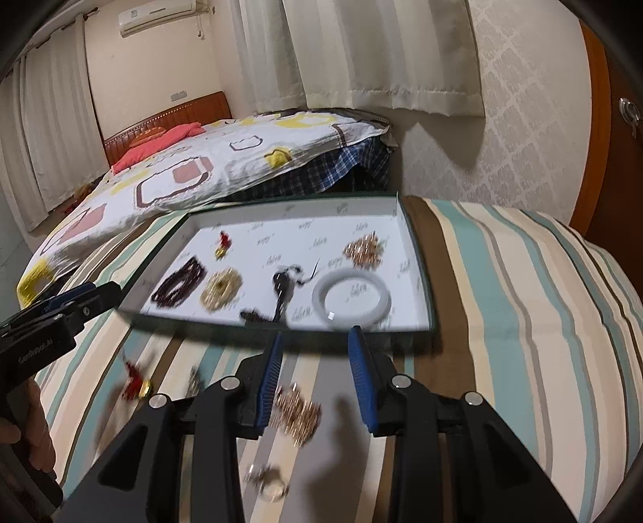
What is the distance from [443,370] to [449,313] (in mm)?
55

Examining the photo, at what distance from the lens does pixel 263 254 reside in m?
0.29

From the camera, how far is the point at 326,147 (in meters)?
0.72

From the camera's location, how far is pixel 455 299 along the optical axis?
0.20m

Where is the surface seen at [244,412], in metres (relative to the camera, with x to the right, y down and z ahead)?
(-0.021, 0.042, 0.066)

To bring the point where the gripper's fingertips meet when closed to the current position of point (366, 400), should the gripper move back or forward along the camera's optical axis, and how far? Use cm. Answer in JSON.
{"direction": "back", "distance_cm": 5.9}

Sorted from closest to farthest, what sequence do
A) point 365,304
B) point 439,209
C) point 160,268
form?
point 365,304 < point 160,268 < point 439,209

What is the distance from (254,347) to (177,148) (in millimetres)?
1467

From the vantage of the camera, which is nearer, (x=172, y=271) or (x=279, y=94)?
(x=172, y=271)

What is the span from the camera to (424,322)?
0.17 m

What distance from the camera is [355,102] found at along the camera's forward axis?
70.2 centimetres

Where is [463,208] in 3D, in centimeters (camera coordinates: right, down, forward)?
(25.3, -11.2, 35.0)

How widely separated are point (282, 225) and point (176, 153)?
1005mm

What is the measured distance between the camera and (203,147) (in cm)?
80.7

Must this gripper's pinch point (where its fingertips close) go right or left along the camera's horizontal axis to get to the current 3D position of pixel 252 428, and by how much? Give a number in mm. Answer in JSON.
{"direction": "left", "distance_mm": 19}

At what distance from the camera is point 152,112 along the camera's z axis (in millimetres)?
1673

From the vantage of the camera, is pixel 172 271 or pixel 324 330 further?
pixel 172 271

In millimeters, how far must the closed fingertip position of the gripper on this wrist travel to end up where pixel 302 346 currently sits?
59

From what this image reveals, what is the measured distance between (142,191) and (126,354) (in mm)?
605

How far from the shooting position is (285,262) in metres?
0.28

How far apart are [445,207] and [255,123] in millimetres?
1144

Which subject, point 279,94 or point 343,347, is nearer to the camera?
point 343,347

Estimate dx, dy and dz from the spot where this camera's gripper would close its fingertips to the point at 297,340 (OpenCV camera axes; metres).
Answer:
(-0.013, 0.011, 0.048)

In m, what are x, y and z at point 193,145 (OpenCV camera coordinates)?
(-0.610, -0.658, 1.011)

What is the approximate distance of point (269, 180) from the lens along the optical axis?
2.234ft

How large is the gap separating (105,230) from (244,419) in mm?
695

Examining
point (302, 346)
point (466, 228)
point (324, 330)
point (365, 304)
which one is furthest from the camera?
point (466, 228)
